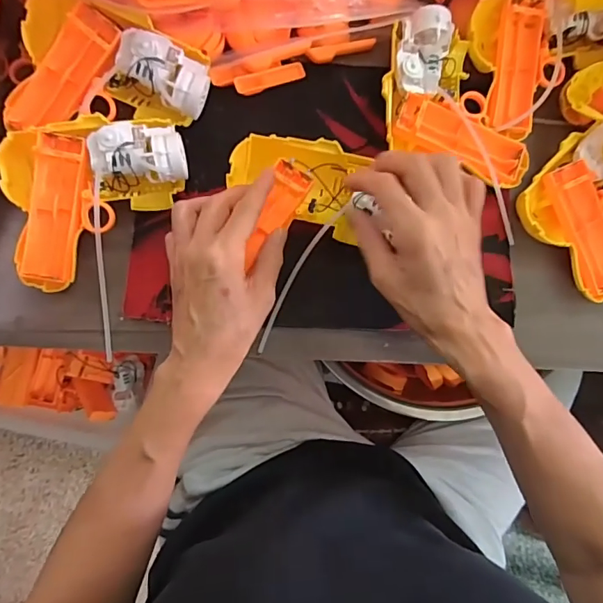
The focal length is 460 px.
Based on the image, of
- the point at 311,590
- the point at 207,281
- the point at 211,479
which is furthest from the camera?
the point at 211,479

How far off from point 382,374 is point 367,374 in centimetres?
2.0

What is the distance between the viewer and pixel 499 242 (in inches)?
15.57

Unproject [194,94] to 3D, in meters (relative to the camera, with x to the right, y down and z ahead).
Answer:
(-0.082, -0.158, 0.356)

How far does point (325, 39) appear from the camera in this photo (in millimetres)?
393

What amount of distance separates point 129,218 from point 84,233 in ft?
0.119

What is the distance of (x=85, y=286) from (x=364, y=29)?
32.1cm

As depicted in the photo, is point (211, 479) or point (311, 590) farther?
point (211, 479)

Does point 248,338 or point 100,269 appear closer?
point 248,338

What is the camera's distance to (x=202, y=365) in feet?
0.993

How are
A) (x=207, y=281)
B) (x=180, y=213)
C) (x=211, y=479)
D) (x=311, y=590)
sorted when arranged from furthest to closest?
1. (x=211, y=479)
2. (x=180, y=213)
3. (x=207, y=281)
4. (x=311, y=590)

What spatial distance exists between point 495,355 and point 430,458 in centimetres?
25.4

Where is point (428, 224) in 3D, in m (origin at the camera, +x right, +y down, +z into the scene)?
(0.079, -0.047, 0.282)

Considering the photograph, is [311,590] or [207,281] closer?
[311,590]

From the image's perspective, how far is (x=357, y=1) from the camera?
0.382 metres

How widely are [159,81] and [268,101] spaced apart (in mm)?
93

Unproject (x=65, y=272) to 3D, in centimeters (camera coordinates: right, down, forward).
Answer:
(-18.3, -2.2, 36.2)

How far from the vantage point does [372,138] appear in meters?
0.402

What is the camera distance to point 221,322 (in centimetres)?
30.3

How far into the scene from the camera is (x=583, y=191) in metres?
0.376

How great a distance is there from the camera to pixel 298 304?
1.233ft

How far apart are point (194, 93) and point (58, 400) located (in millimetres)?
434

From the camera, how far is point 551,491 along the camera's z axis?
30.7cm
